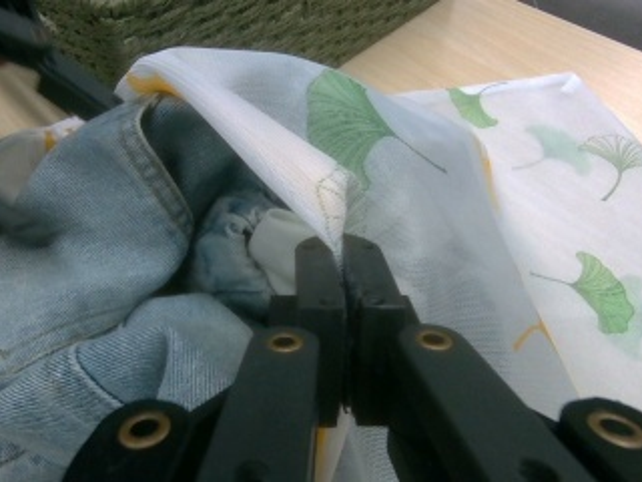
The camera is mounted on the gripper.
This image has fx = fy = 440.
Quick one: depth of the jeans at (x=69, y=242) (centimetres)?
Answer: 12.2cm
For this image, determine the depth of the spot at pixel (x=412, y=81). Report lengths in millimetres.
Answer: 374mm
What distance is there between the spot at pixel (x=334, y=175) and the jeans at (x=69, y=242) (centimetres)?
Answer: 7.9cm
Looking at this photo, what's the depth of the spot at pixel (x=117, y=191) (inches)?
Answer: 5.0in
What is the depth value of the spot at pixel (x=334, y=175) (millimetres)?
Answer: 114mm
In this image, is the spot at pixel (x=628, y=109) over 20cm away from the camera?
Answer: Yes
